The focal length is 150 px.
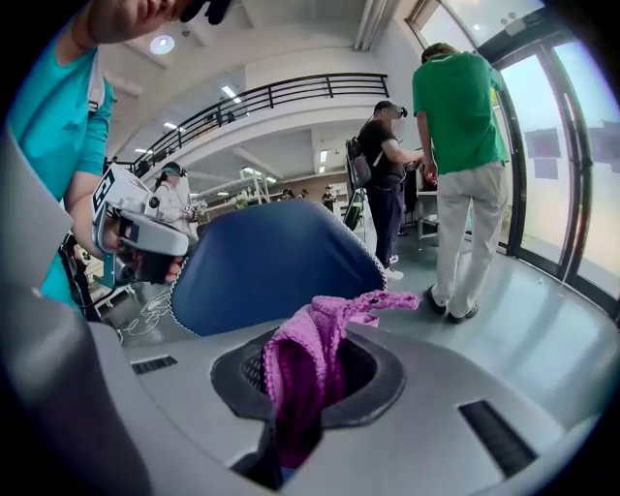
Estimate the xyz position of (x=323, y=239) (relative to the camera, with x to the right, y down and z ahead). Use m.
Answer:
(0.023, -0.015, 0.311)

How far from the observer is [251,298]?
0.980 ft

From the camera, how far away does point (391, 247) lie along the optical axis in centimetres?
120.2

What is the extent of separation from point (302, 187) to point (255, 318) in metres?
6.120

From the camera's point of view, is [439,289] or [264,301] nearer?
[264,301]

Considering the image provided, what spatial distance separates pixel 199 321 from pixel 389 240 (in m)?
1.311

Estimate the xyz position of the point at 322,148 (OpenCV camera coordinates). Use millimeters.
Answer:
(324, -3236, 4274)

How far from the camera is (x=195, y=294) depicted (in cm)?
26.1

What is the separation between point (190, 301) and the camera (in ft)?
0.836

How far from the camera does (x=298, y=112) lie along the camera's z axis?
89.48 inches

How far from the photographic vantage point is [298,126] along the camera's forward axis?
7.948ft

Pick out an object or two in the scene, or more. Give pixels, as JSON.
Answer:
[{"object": "nubbly purple cloth", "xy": [308, 361]}]

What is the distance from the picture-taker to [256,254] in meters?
0.303

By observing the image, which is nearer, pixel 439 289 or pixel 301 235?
pixel 301 235

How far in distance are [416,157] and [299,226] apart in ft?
3.684

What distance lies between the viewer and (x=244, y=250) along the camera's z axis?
0.299 m

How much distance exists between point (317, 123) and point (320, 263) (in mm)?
3265

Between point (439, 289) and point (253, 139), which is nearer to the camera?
point (439, 289)
